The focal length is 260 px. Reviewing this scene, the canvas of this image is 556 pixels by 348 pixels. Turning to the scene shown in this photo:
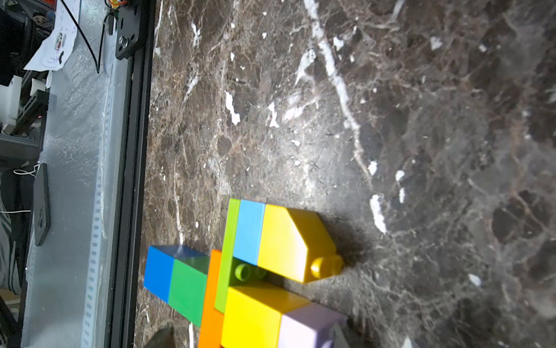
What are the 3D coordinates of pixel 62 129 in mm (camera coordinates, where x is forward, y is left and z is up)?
(509, 454, 86)

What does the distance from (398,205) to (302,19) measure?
0.426 ft

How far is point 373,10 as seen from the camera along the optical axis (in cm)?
15.9

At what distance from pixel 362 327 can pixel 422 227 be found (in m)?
0.055

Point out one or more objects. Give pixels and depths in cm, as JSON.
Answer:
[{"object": "yellow block", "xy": [254, 294], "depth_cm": 14.1}]

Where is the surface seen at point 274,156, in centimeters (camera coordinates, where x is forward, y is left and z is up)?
(18.3, 0.4, 1.1)

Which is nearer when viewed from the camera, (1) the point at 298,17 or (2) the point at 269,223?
(2) the point at 269,223

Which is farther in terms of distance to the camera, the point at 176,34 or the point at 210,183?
the point at 176,34

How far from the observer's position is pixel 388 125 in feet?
0.473

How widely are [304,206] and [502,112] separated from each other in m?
0.097

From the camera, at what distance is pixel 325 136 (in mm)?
164

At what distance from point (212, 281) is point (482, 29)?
17.7 cm

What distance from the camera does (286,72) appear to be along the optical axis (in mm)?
188

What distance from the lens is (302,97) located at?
0.581 ft

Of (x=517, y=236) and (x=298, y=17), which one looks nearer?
(x=517, y=236)

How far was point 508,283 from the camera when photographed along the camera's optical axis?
11.0 centimetres

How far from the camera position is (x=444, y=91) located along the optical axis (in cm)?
13.3

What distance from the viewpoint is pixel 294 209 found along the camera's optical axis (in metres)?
0.140
